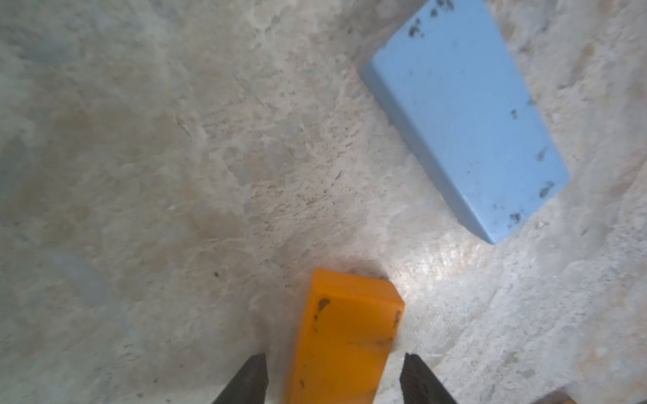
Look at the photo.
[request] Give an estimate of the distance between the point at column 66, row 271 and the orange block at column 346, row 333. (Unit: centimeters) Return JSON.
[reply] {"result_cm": 8.4}
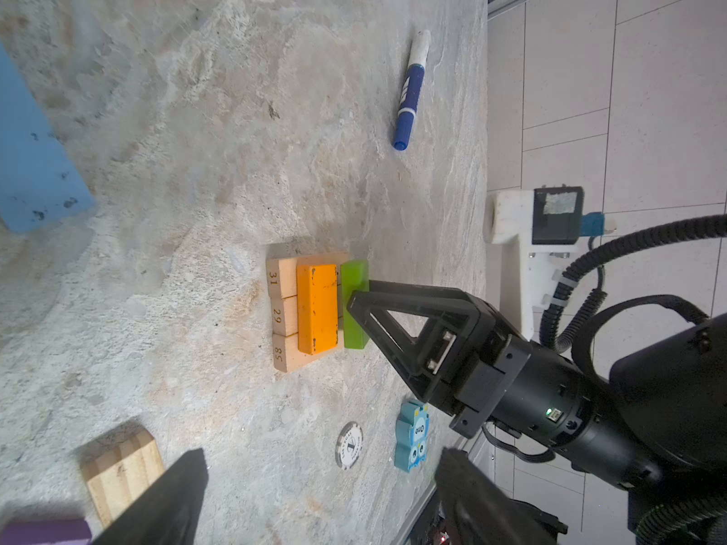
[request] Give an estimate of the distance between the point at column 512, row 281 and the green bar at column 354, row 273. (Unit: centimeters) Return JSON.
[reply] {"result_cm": 10.2}
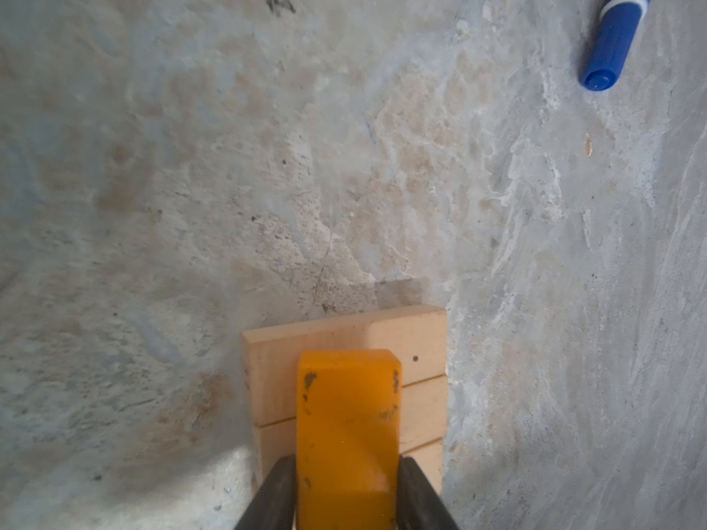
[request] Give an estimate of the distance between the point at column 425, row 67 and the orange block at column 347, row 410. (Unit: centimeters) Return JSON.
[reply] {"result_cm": 12.0}
